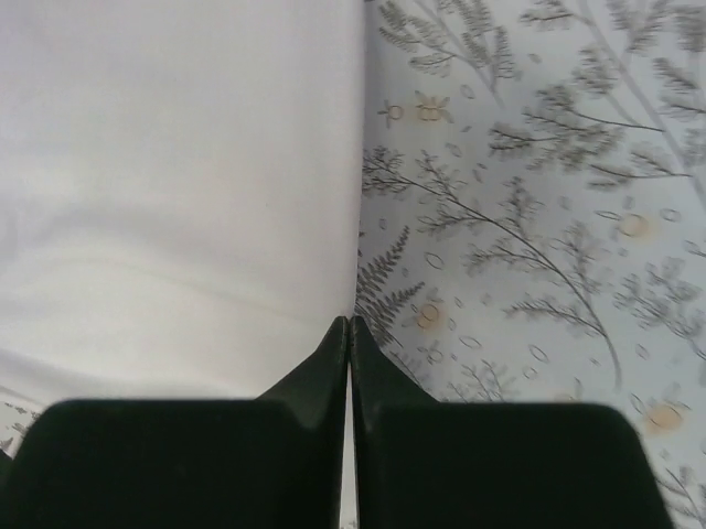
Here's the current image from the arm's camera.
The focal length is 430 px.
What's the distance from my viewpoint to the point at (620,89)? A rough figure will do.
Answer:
About 6 inches.
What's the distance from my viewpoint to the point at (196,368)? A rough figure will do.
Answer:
About 10 inches.
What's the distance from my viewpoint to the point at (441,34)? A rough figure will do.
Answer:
About 7 inches.
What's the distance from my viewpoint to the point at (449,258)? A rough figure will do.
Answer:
About 8 inches.
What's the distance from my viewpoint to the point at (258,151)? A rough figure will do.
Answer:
About 8 inches.
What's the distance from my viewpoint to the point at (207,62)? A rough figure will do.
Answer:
About 7 inches.
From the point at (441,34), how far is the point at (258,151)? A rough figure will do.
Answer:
Close to 4 inches.
